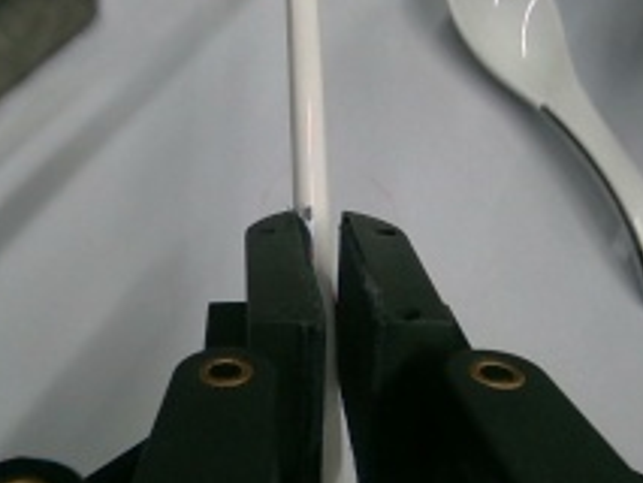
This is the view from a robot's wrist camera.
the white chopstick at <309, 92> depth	12.1 centimeters
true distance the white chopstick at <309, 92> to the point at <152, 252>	6.7 centimeters
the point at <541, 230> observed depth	19.8 centimeters
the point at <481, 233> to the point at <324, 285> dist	10.5 centimeters
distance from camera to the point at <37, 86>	18.0 centimeters
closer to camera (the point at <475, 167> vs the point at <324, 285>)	The point at <324, 285>
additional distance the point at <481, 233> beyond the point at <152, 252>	2.8 centimeters
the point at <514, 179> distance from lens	20.6 centimeters
